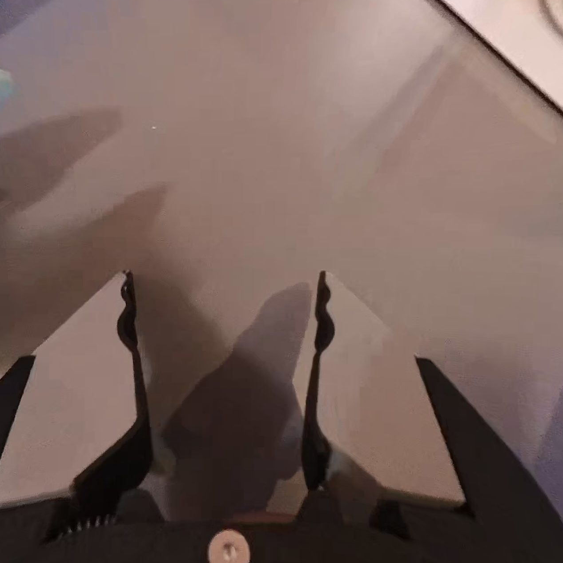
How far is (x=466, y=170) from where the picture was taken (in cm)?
21.0

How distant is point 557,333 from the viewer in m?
0.19

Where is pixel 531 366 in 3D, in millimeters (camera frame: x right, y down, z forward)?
(110, 40, 180)

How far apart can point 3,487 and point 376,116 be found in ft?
0.72

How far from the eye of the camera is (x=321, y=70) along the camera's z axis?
209 mm

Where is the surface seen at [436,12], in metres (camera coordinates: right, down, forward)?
(0.089, -0.161, 0.247)

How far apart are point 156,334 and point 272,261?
6.1cm

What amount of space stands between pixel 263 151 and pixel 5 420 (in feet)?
0.52

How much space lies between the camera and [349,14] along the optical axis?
229mm

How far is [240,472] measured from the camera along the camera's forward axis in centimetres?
13.2

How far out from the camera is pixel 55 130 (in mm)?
157

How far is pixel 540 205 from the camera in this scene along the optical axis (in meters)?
0.21

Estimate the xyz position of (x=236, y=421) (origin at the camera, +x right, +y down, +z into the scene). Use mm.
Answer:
(-19, 56, 137)

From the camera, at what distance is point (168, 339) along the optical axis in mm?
141

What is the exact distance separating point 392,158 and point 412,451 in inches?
6.45

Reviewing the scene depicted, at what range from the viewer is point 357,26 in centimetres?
22.7
